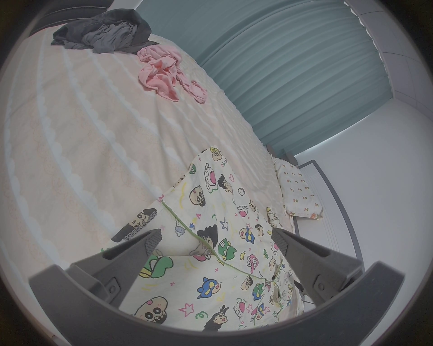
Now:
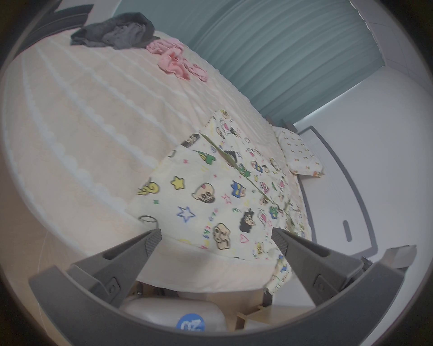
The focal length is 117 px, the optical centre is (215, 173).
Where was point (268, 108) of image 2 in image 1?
[269, 137]
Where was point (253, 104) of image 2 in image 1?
[255, 131]
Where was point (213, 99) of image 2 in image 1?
[204, 130]
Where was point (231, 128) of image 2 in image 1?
[220, 177]
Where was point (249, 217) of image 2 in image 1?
[221, 314]
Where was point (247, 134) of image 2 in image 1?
[243, 179]
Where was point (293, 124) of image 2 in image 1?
[295, 156]
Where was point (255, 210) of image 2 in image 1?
[232, 302]
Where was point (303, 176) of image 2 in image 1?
[300, 217]
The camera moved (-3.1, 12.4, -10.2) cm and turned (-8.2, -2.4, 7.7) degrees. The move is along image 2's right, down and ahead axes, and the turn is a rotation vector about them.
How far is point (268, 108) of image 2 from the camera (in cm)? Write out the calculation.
In image 1: (269, 137)
Lens distortion: too large to triangulate
Estimated depth ~ 144.1 cm
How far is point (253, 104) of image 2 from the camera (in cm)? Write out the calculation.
In image 1: (255, 131)
Lens distortion: too large to triangulate
Estimated depth ~ 141.6 cm
